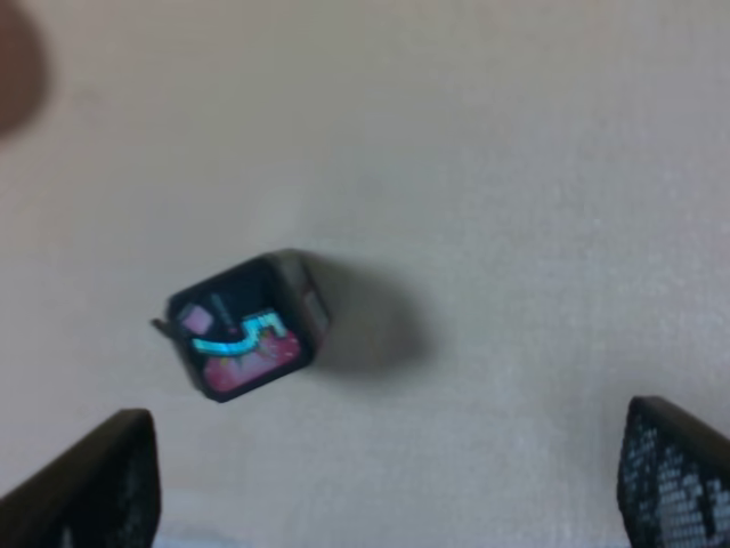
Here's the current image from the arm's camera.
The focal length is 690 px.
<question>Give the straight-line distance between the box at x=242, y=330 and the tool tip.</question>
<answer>4.7 in</answer>
